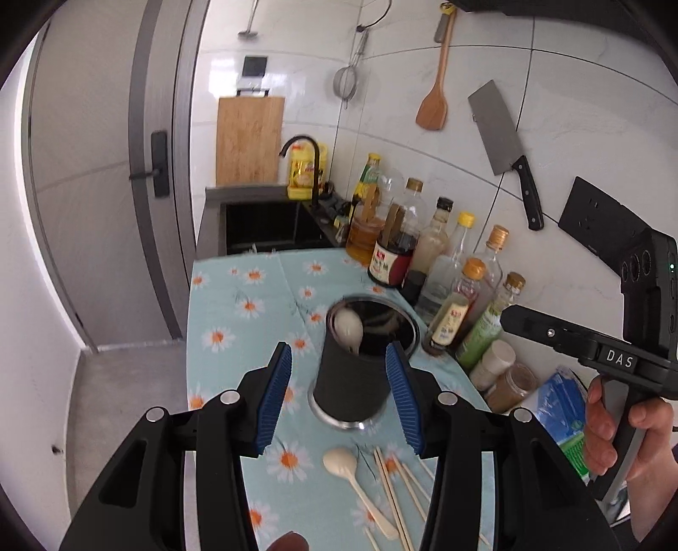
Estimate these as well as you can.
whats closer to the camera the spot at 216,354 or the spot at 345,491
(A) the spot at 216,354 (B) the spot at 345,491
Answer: B
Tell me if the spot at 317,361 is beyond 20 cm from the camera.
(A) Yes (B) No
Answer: A
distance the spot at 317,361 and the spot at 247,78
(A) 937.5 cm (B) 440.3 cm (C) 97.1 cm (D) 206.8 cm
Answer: C
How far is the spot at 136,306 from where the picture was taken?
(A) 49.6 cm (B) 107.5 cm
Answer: B
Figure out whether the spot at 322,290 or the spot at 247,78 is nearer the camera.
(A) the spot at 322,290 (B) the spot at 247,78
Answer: A
